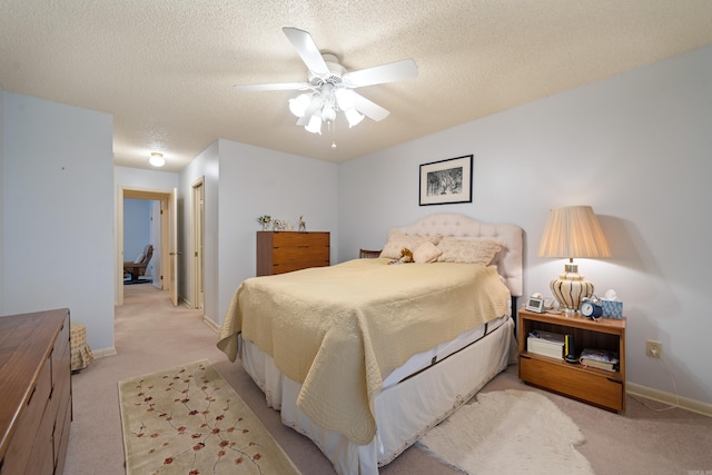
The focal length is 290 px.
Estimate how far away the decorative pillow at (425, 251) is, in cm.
309.0
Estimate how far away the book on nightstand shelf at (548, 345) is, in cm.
228.9
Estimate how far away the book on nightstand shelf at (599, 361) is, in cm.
207.0
